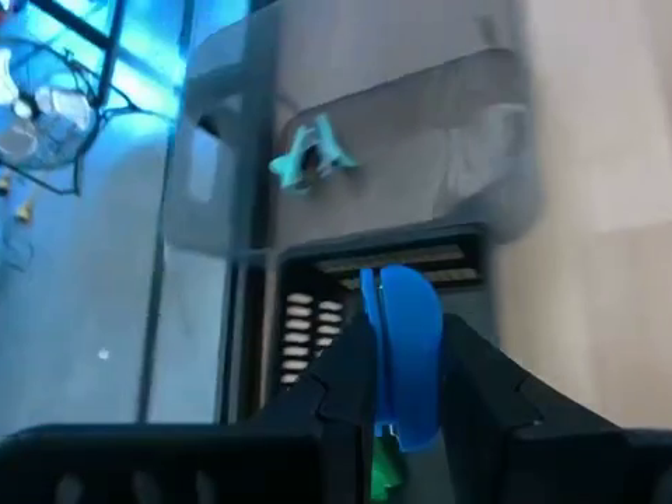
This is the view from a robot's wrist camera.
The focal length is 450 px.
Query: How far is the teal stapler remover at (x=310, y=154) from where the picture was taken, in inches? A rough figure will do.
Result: It's 12 inches away.
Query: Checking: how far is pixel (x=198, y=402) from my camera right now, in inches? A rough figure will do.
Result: Around 56 inches.
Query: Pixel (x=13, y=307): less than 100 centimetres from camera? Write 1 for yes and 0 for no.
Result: 0
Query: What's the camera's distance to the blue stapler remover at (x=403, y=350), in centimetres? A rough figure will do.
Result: Close to 9 centimetres.
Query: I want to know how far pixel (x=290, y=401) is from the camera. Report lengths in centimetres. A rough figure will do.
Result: It's 7 centimetres away.
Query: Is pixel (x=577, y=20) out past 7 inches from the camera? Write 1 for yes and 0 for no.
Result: 1
